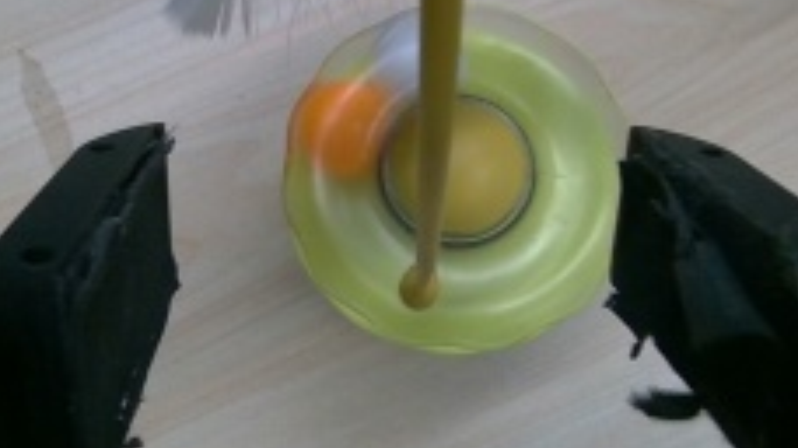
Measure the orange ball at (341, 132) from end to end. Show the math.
True size ≈ 2.3 cm
Endpoints: (341, 82), (341, 176)
Size in pixels = 176 - 82 = 94 px
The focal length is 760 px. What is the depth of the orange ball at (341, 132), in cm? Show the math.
Depth = focal length · true size / size in pixels = 760 · 2.3 / 94 = 18.6 cm
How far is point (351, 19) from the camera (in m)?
0.247
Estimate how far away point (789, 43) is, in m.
0.241
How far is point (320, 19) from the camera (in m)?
0.248
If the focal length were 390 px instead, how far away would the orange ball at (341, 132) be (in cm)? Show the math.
Depth = focal length · true size / size in pixels = 390 · 2.3 / 94 = 9.5 cm
